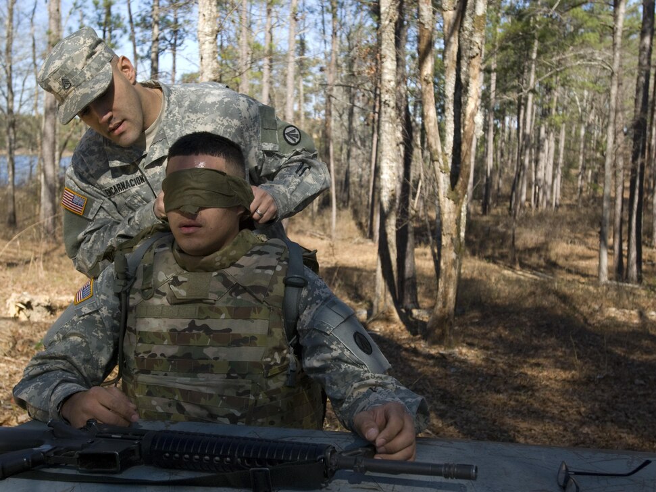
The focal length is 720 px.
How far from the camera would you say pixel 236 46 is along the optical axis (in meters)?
12.2

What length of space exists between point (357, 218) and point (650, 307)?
17576mm

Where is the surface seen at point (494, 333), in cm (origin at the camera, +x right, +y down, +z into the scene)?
(223, 118, 974)

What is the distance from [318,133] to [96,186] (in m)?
37.0

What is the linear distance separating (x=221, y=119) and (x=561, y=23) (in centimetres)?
2002

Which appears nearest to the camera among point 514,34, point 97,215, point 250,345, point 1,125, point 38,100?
point 250,345

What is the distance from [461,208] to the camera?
26.5 feet

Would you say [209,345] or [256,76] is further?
[256,76]

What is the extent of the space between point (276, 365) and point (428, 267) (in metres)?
15.3

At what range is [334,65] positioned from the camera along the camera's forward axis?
718 inches

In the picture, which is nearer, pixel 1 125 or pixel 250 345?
pixel 250 345

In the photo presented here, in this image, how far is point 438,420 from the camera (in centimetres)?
631

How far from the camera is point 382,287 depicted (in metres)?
10.3

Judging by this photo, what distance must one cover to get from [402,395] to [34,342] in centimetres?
613

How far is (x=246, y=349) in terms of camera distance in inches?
78.7

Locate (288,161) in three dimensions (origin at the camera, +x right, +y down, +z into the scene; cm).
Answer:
(-15, -31, 264)

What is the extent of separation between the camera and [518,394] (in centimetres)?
720

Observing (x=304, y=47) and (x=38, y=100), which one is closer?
(x=304, y=47)

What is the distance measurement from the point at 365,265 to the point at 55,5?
29.6 feet

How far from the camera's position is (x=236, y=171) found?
2.18 meters

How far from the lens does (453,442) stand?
69.8 inches

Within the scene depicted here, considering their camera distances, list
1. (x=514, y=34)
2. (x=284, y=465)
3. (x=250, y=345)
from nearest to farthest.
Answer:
(x=284, y=465) → (x=250, y=345) → (x=514, y=34)

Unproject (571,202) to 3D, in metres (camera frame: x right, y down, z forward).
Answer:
(13.15, -2.36, 39.27)
